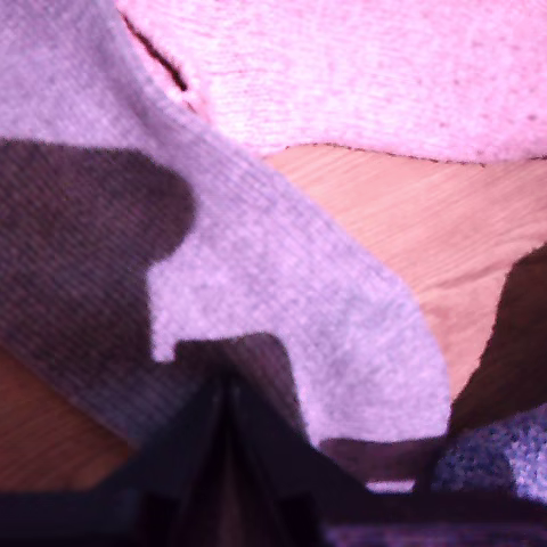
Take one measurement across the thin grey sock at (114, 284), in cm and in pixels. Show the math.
Actual size ≈ 7.5 cm
Endpoints: (33, 369), (244, 151)
Size in the image = √((244 − 33)² + (369 − 151)²) = 303 px
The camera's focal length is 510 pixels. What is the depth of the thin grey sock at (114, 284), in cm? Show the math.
Depth = focal length × actual size ÷ size in the image = 510 × 7.5 ÷ 303 = 12.6 cm
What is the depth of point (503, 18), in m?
0.157
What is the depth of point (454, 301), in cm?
15.6
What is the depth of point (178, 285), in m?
0.129
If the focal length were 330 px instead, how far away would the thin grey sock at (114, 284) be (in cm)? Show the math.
Depth = focal length × actual size ÷ size in the image = 330 × 7.5 ÷ 303 = 8.2 cm
